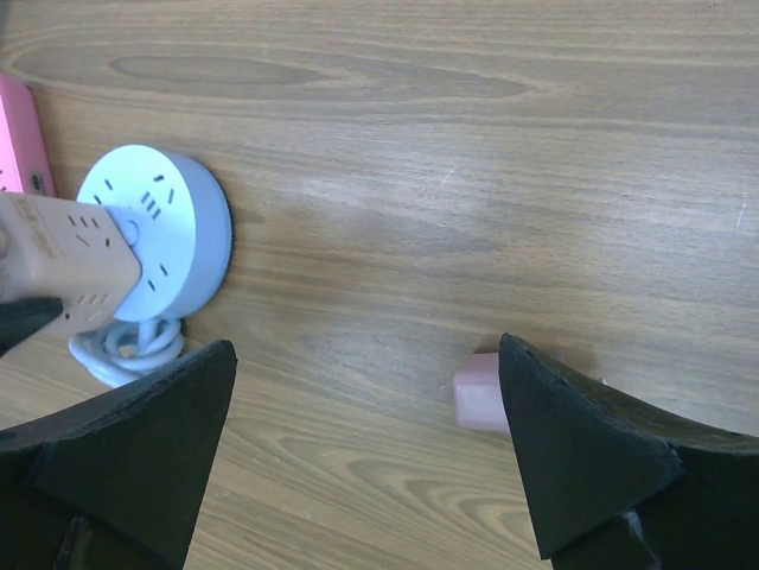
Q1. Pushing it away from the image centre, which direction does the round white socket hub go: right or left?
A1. left

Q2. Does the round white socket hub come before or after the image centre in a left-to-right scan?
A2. before

